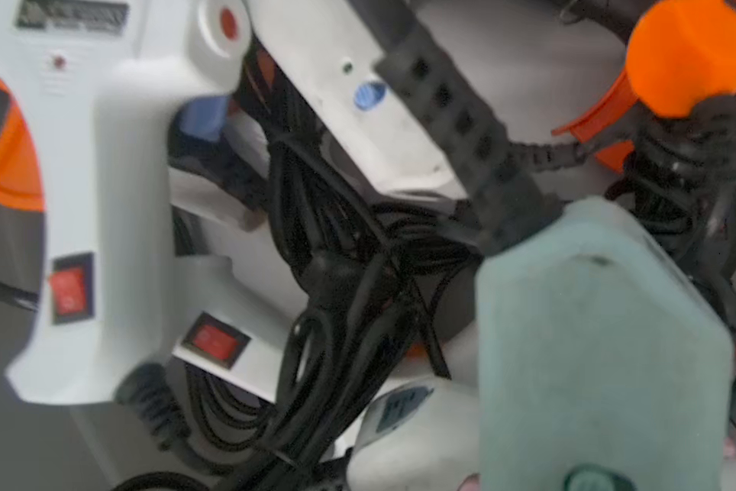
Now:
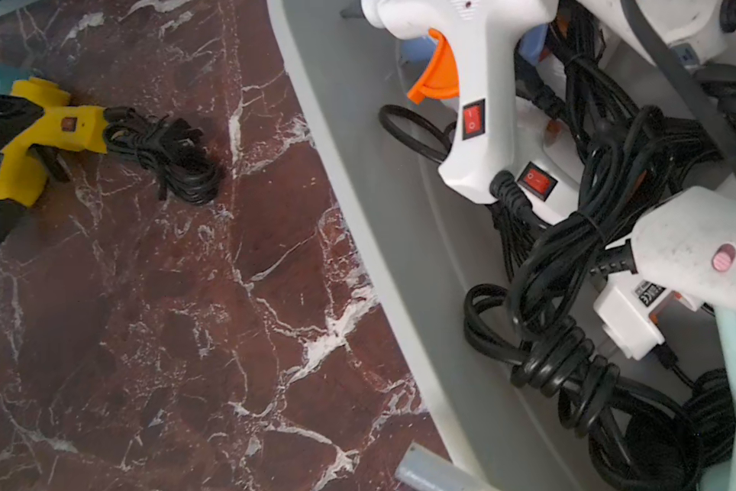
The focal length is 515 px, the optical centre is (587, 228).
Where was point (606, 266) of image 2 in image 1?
[317, 490]
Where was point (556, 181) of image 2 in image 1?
[248, 338]
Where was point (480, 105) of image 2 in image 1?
[84, 265]
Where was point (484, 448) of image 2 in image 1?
out of view
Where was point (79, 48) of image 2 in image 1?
out of view
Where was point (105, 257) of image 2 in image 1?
out of view
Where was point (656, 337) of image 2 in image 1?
out of view
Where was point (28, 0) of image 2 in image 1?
out of view
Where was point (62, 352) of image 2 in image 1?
out of view
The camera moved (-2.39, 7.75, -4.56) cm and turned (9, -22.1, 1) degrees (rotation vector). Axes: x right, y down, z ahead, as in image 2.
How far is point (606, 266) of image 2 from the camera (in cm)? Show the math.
In image 1: (317, 490)
Lens distortion: small, but non-square pixels can throw off triangulation
Depth ≈ 19.2 cm
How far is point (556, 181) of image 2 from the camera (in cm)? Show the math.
In image 1: (248, 338)
Lens distortion: small
Corrected for the turn = (248, 338) rotated by (-9, 22.1, -1) degrees = (479, 407)
Shift in y = 407 − 181 = 226 px
Pixels from centre = 407 − 228 = 179 px
Depth = (focal length × move down − pixels from centre × move ahead) ÷ shift = (515 × 7.75 − 179 × (-4.56)) ÷ 226 = (3991.25 − (-816.24)) ÷ 226 = 4807.49 ÷ 226 = 21.3 cm
